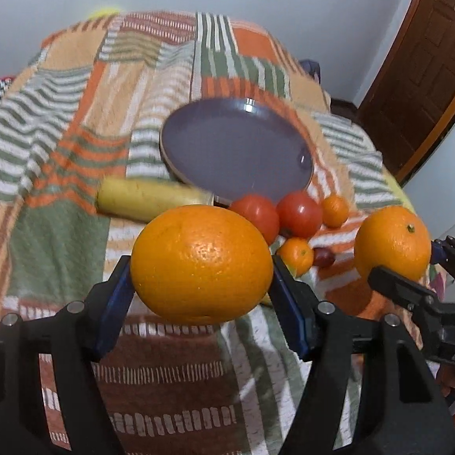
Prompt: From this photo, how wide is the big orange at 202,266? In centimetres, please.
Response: 6.0 cm.

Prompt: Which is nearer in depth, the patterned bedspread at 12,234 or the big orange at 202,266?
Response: The big orange.

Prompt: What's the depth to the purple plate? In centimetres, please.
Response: 30.4 cm.

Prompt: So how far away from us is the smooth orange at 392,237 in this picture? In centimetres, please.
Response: 12.3 cm.

